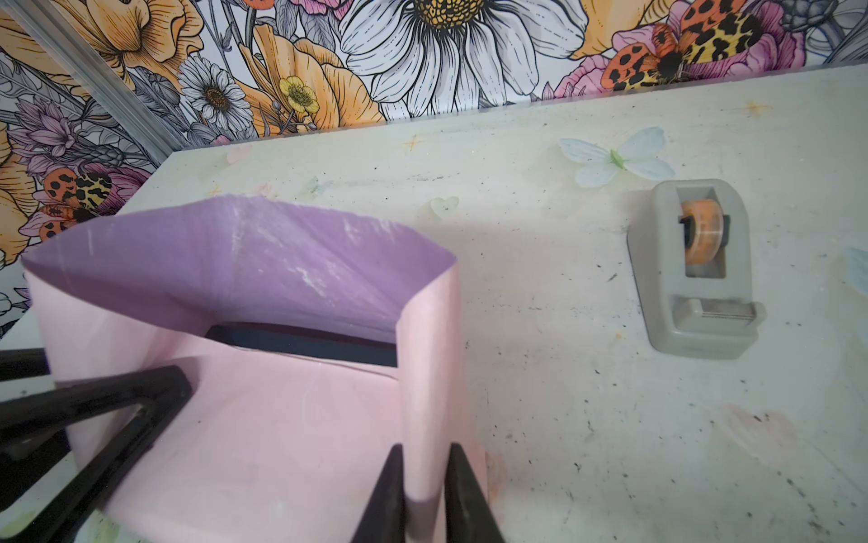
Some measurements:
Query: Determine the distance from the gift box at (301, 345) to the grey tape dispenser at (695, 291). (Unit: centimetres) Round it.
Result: approx. 25 centimetres
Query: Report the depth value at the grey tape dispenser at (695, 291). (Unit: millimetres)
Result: approx. 204 millimetres
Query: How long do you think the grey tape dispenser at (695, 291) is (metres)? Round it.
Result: approx. 0.12 metres
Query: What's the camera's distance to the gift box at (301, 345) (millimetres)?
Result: approx. 141 millimetres
